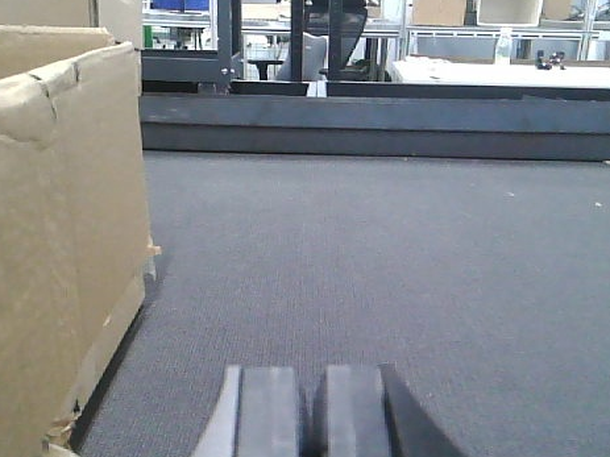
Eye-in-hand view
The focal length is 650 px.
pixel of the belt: <447, 269>
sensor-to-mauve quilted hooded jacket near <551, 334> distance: Not in view
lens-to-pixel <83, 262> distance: 35.3 centimeters
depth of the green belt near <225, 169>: No green belt in view
